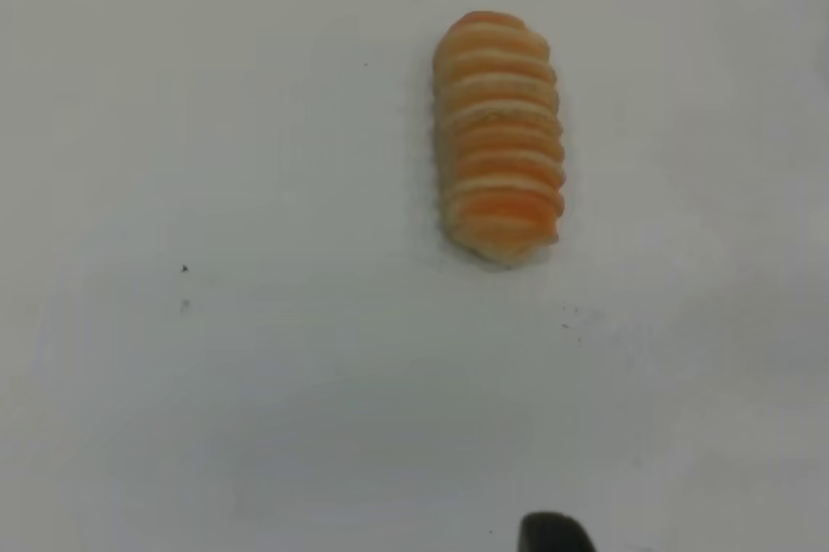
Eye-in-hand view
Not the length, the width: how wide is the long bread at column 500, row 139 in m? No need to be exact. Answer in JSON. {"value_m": 0.07}
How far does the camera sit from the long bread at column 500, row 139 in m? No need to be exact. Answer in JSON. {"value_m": 0.47}
